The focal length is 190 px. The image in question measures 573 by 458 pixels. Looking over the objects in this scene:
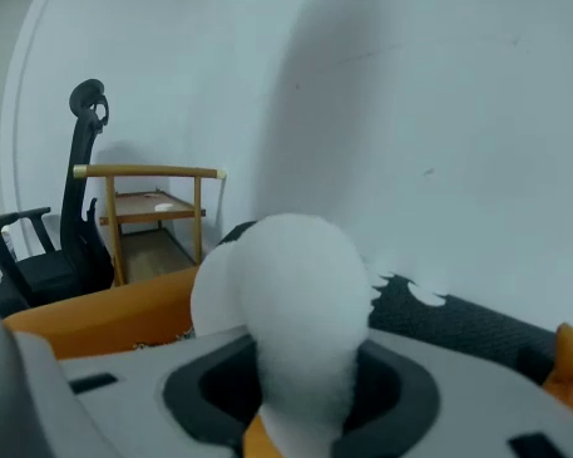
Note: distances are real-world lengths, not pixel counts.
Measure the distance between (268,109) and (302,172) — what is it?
7.08 inches

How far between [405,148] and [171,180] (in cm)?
123.2

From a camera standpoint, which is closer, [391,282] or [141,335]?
[391,282]

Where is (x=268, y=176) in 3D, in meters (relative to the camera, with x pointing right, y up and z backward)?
(-0.040, 0.116, -0.416)

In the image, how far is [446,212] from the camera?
0.569 feet

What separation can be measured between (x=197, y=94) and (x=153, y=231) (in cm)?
80.1

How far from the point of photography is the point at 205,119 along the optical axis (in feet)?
2.205

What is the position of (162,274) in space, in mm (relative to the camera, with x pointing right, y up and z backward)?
(-488, -172, -683)

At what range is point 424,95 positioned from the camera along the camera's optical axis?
0.167 m

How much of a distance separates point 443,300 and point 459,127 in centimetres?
19.9

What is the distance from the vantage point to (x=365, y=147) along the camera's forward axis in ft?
0.787

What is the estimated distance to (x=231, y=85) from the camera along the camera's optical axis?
1.644ft

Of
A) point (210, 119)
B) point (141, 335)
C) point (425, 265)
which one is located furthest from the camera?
point (210, 119)

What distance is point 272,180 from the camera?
0.408 m

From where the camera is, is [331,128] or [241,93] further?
[241,93]

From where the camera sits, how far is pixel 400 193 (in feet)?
0.701

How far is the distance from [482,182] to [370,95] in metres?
0.181

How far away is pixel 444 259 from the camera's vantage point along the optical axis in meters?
0.180

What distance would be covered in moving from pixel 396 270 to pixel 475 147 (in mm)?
179

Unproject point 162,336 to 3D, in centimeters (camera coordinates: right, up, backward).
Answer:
(-28.3, -23.6, -36.0)

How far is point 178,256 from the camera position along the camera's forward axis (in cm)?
82.9

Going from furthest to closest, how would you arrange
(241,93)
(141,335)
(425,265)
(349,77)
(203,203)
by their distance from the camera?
(203,203), (241,93), (141,335), (349,77), (425,265)

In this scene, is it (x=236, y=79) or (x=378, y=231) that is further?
(x=236, y=79)
